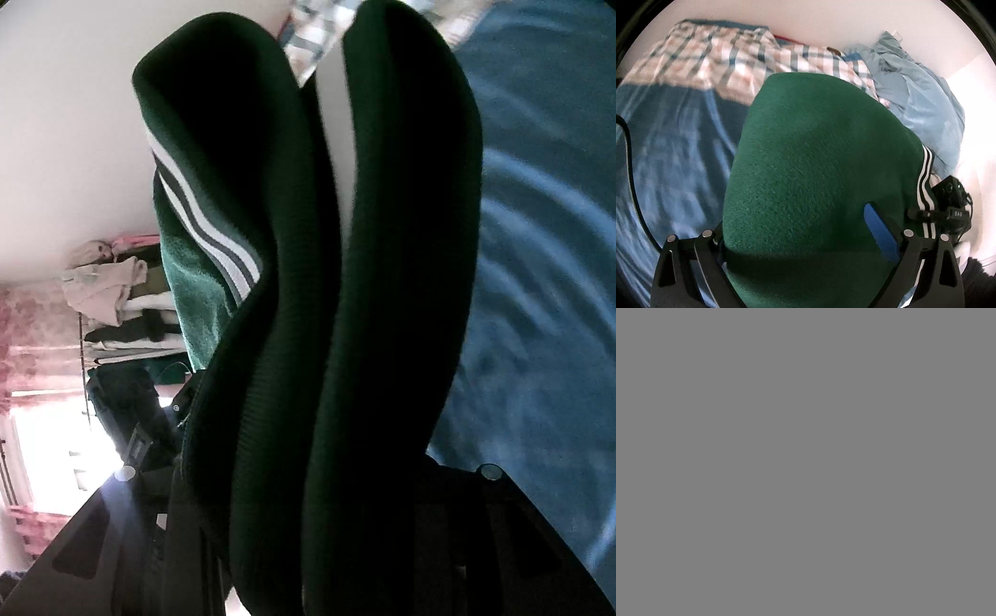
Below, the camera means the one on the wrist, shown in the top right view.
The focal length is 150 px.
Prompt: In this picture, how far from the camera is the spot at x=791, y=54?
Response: 447 mm

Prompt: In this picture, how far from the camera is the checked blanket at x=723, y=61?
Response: 329 mm

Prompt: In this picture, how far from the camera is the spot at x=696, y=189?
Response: 208 mm

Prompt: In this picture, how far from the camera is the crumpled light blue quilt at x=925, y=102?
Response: 462 mm

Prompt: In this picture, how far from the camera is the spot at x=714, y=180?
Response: 233 mm

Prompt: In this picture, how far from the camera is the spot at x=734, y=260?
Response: 65 mm

